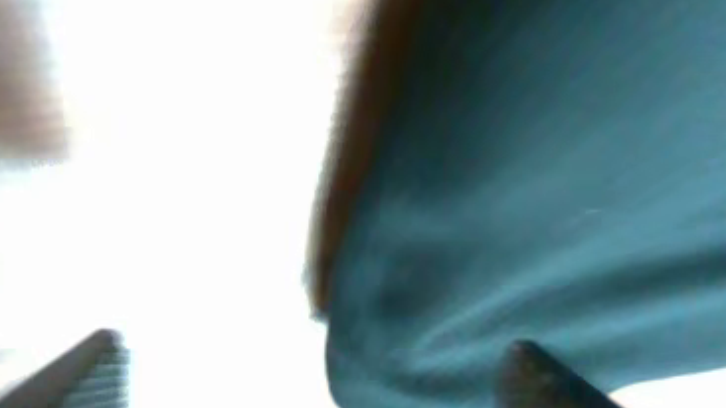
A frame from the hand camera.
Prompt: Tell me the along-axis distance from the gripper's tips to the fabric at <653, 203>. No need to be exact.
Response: The fabric at <653, 203> is 5 centimeters ahead.

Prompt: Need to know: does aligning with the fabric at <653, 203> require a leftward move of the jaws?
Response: nope

